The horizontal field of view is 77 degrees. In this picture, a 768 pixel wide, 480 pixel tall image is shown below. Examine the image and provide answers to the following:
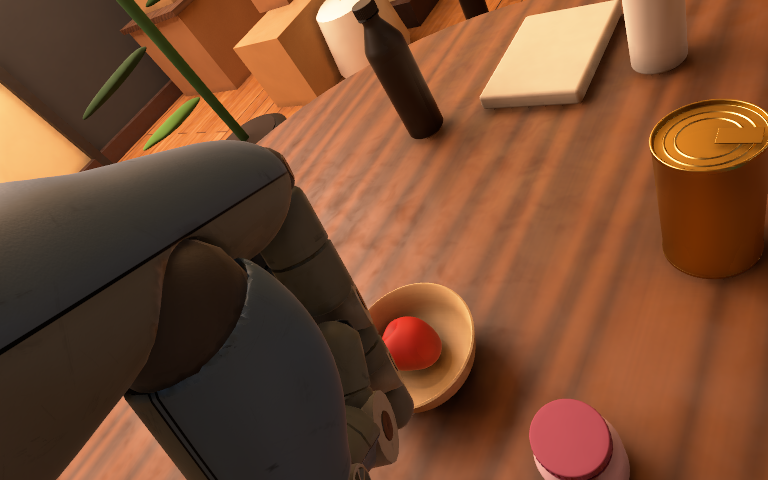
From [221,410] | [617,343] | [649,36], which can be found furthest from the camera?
[649,36]

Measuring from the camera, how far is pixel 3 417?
6.9cm

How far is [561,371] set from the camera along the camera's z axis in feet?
1.255

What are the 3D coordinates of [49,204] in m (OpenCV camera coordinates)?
(-0.062, -0.007, 0.090)

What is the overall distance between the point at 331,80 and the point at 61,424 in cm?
282.9

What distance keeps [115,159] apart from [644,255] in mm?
4108

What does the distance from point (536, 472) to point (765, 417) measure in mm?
148

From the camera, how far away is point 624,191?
1.510 ft

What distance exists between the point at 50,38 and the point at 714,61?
412.8cm

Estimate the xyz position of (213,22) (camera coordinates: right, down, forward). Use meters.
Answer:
(-1.169, -1.492, 3.311)

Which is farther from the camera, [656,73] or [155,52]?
[155,52]

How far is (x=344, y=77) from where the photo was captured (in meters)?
2.782

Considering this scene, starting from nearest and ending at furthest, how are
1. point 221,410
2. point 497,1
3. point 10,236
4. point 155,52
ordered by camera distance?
point 10,236
point 221,410
point 497,1
point 155,52

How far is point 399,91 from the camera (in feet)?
2.005

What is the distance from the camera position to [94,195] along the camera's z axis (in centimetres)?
10.0

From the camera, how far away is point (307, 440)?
0.123 meters

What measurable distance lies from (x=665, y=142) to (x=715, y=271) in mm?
114

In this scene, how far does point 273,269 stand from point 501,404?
0.258 m

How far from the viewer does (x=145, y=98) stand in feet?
12.859

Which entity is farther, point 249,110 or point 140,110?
point 140,110

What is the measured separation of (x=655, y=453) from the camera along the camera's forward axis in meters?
0.320

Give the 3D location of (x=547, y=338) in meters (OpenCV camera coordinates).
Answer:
(0.137, 0.083, 0.405)

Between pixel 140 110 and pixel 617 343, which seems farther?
pixel 140 110
